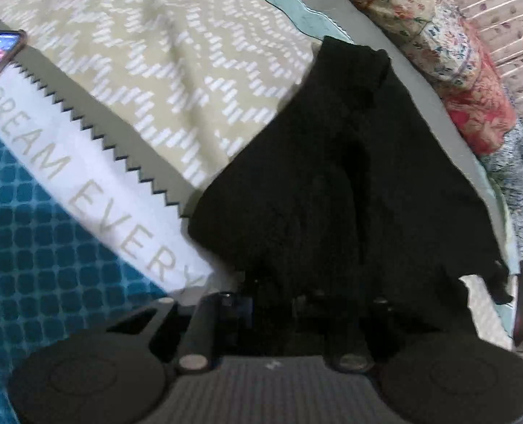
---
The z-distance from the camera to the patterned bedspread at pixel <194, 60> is 0.159 m.
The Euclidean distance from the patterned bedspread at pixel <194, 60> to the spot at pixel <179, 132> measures 0.060 m.
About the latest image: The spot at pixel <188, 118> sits 0.148 m from the camera.
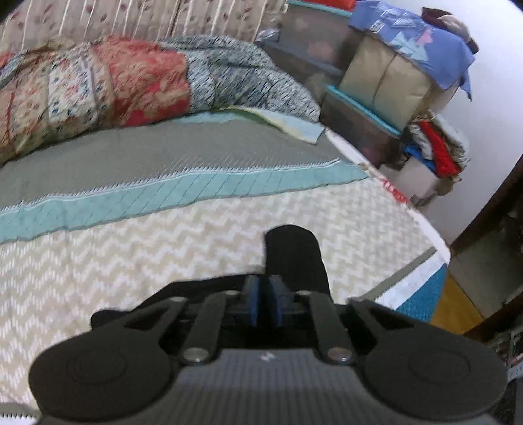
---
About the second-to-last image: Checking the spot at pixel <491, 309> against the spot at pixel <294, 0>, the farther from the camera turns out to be the spot at pixel <491, 309>.
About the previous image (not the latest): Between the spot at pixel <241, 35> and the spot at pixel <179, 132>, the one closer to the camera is the spot at pixel <179, 132>.
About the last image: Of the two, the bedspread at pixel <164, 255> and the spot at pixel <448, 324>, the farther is the spot at pixel <448, 324>.
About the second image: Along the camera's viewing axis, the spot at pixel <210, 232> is 0.379 m out.
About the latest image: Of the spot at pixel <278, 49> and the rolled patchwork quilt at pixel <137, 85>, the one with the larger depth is the spot at pixel <278, 49>.
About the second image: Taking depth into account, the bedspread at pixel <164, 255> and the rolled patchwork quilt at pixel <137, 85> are 0.427 m apart.
